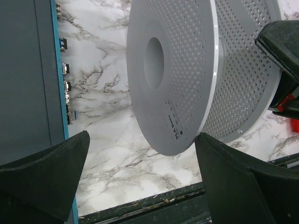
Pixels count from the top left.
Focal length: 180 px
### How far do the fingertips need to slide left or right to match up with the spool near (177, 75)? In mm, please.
From here, 28 millimeters to the right.

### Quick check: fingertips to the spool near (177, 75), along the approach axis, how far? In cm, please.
3.8 centimeters more.

